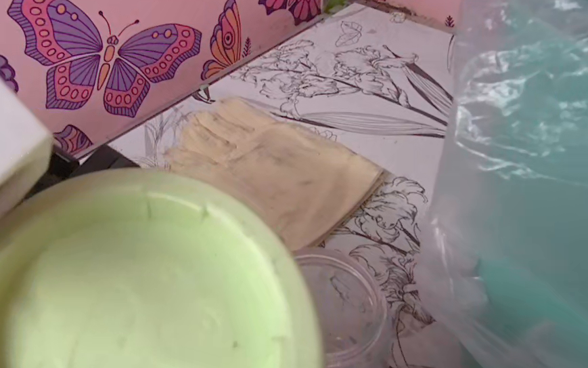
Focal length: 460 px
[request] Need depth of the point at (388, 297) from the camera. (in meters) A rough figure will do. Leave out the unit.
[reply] 0.42
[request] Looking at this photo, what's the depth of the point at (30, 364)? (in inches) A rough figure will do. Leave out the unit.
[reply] 3
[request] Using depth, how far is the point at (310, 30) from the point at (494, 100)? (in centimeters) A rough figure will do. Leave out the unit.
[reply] 60
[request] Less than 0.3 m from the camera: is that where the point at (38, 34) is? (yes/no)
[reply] No
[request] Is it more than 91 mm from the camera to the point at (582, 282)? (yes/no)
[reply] Yes
